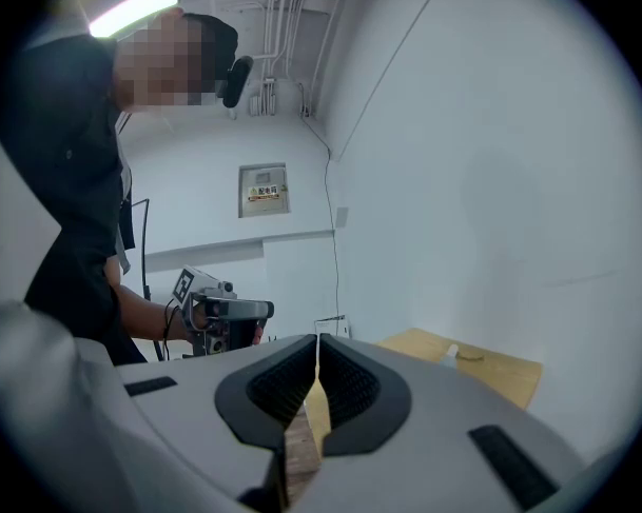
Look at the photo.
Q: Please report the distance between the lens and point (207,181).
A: From where the picture was taken, point (207,181) is about 50.7 inches away.
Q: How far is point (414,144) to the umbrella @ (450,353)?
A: Measured point to point, point (414,144) and the umbrella @ (450,353) are 33.0 inches apart.
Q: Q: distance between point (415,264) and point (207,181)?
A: The actual distance between point (415,264) and point (207,181) is close to 72.8 inches.
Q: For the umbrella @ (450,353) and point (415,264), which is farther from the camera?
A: For the umbrella @ (450,353) versus point (415,264), the deeper object is point (415,264).
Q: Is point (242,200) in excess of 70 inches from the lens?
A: No
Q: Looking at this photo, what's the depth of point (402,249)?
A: The depth of point (402,249) is 31.0 inches.
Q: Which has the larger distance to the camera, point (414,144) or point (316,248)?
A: When point (414,144) and point (316,248) are compared by camera distance, the farther is point (316,248).
